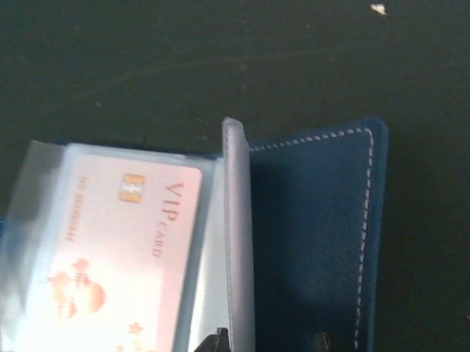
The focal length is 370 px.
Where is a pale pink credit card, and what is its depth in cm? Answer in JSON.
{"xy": [119, 263], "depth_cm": 14.5}
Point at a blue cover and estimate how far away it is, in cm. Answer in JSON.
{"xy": [317, 178], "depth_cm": 11.4}
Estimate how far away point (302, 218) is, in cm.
11.5
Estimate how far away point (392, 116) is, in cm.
15.6
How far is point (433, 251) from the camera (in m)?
0.146
